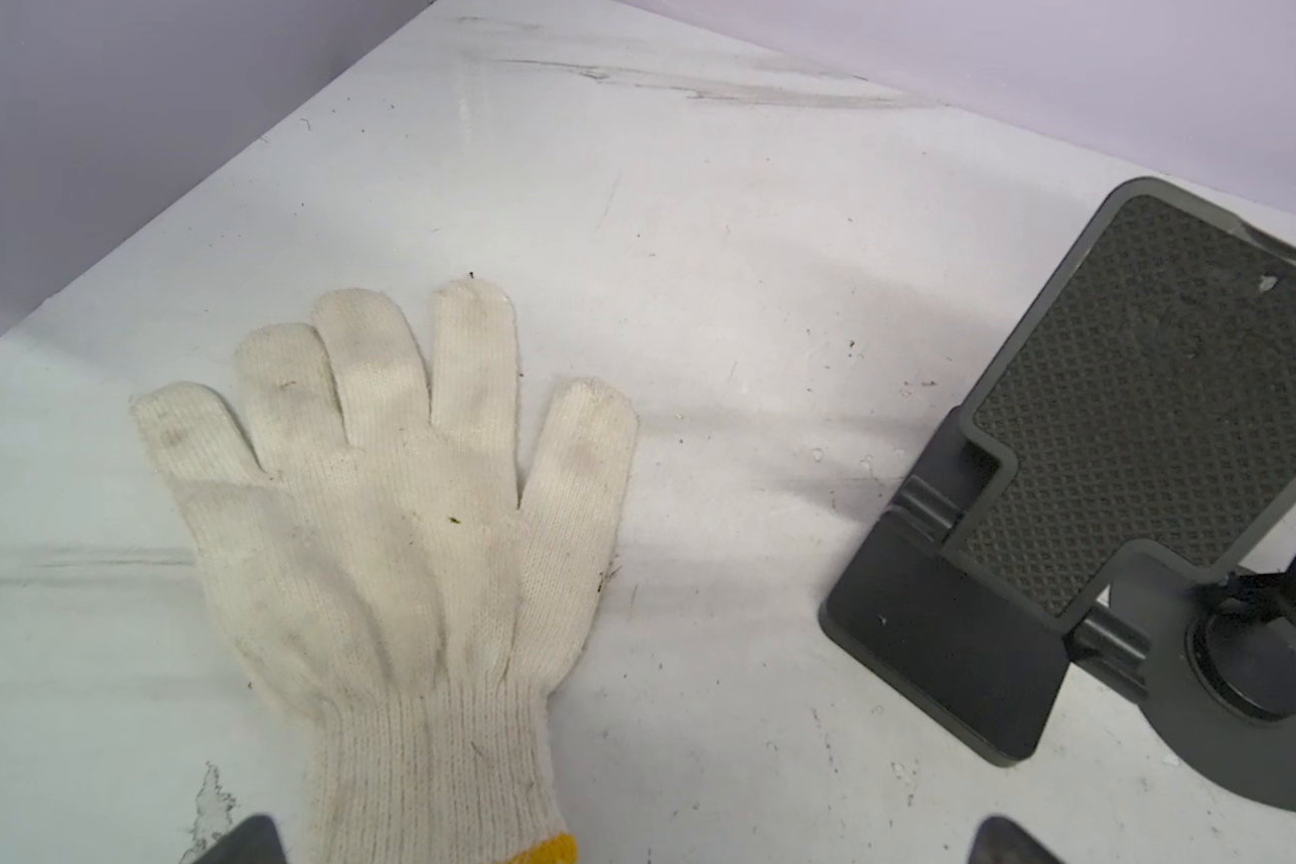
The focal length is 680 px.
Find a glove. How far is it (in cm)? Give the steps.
Position in the image: (394, 544)
Endpoints: (235, 648), (617, 541)
Size in pixels = sqrt((617 - 235)^2 + (648 - 541)^2) = 397 px
True size: about 11.3 cm
Depth = focal length * true size / size in pixels = 680 * 11.3 / 397 = 19.4 cm
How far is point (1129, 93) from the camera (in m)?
0.402
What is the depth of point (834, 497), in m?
0.246
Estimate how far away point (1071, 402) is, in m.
0.165
